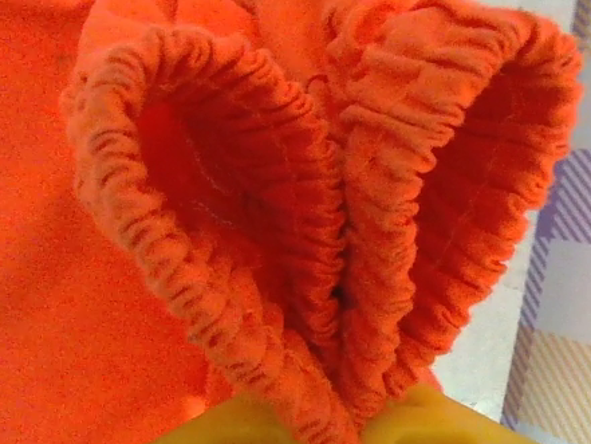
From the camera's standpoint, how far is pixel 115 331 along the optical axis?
27.6 centimetres

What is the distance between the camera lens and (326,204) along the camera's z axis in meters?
0.07

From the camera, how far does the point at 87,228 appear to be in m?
0.26

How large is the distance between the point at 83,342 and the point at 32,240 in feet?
0.18

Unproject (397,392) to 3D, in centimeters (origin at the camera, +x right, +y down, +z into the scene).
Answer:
(1.5, 2.5, 7.7)

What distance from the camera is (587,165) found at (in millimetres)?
467

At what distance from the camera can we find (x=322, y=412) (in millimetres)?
64

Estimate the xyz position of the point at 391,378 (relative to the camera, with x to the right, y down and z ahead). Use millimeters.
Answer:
(14, 23, 76)

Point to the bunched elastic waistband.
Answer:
[311,177]

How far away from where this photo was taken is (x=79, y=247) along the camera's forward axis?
26.2cm

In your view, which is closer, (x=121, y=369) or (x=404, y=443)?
(x=404, y=443)

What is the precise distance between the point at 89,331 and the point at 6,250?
5.5 cm

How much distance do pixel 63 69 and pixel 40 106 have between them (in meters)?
0.02

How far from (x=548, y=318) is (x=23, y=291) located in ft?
1.41

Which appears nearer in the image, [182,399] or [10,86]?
[10,86]

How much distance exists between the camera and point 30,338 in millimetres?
259

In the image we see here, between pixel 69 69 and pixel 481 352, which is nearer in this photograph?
pixel 69 69

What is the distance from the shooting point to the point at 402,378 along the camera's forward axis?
0.08 m
